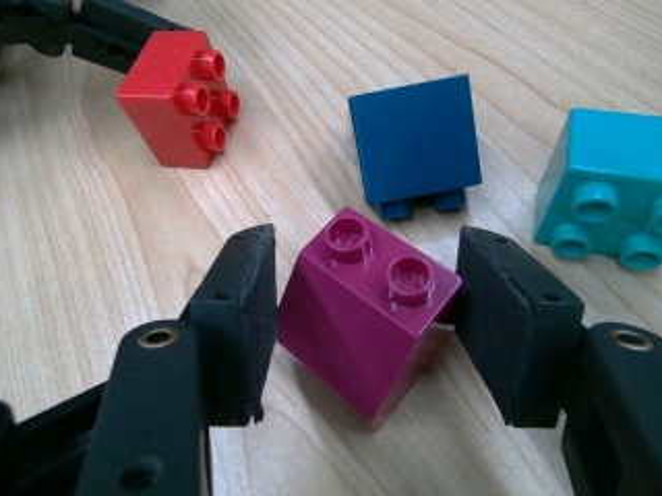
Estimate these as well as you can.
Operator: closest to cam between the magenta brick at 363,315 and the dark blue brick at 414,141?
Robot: magenta brick
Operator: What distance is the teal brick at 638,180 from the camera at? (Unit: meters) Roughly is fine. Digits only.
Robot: 0.09
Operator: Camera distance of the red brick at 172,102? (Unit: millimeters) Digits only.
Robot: 130
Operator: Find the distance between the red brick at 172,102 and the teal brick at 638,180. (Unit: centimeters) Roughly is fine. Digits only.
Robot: 12
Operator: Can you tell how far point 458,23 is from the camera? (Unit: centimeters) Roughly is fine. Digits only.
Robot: 18
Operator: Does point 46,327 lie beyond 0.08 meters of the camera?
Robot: Yes
